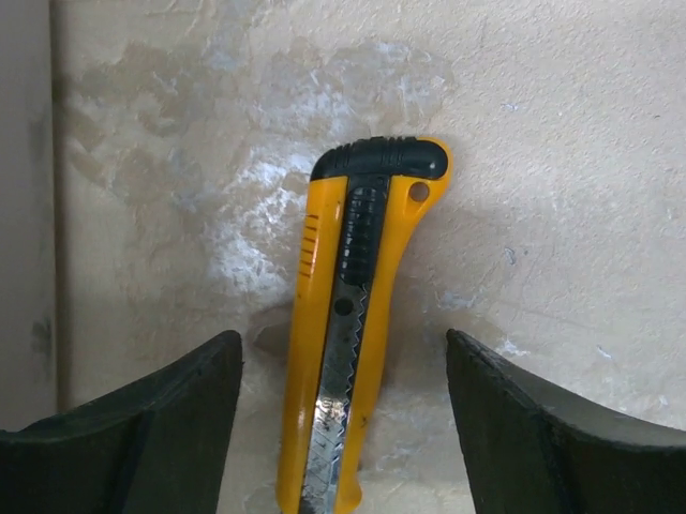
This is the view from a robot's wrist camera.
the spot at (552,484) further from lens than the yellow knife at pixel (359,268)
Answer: No.
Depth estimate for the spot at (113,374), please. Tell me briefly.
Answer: The spot at (113,374) sits about 168 mm away.
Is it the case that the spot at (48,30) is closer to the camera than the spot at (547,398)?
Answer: No.
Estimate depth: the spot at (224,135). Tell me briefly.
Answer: It's about 149 mm away.
